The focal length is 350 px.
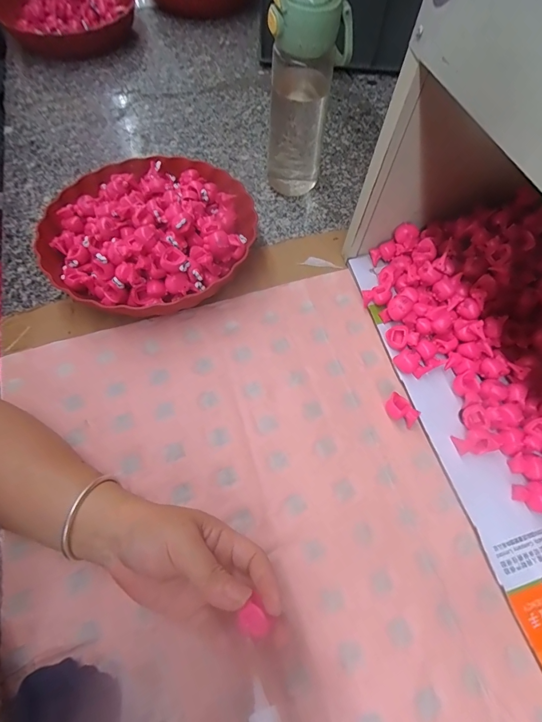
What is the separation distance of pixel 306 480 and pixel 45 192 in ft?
1.557

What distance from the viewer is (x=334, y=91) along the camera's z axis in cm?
59.3

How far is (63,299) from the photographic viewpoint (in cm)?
39.9

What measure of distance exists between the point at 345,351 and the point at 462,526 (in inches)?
7.79

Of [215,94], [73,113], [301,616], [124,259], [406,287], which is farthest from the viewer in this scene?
[215,94]

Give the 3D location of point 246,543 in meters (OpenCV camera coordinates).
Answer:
(-0.018, 0.132, 0.257)

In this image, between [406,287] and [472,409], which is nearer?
[472,409]

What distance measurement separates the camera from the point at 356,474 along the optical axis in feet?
1.095

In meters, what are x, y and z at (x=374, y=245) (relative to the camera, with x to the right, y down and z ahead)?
(0.123, -0.137, 0.421)

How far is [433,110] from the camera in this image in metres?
0.285

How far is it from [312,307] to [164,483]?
245 millimetres

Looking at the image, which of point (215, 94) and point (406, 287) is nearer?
point (406, 287)

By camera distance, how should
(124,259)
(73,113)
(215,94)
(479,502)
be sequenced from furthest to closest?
1. (215,94)
2. (73,113)
3. (124,259)
4. (479,502)

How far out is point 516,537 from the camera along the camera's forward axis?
1.004 feet

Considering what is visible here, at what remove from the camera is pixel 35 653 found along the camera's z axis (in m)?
0.265

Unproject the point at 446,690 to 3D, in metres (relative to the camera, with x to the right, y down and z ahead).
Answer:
(0.134, 0.251, 0.270)

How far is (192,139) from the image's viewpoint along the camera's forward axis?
539 mm

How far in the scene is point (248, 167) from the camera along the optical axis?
0.519 meters

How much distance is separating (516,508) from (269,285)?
13.11 inches

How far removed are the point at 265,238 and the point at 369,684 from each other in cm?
45.9

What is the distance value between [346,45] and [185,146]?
276 millimetres

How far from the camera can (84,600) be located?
0.928ft

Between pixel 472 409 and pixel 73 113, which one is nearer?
pixel 472 409
